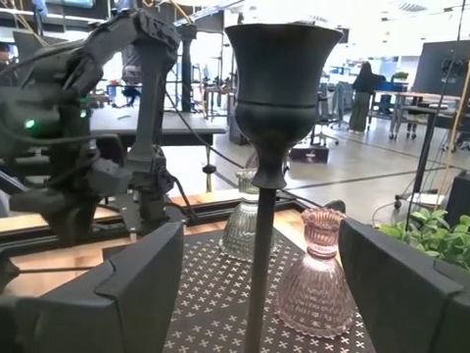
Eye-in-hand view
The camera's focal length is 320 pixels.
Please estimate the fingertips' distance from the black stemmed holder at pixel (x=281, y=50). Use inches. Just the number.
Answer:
2.3
